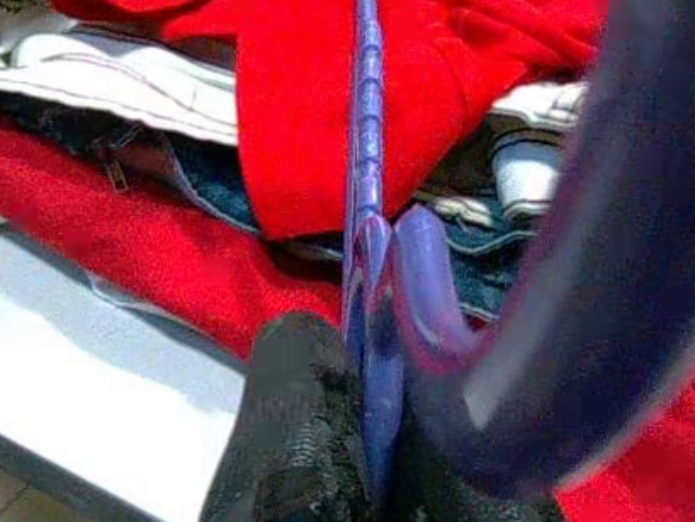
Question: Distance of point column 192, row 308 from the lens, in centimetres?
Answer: 20.4 cm

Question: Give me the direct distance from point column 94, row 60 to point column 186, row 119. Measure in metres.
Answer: 0.042 m

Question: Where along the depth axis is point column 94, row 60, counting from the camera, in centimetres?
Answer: 22.3 cm

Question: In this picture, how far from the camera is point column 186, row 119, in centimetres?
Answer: 21.1 cm

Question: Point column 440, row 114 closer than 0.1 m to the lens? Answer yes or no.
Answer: No

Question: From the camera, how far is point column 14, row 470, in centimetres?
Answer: 18.7 cm

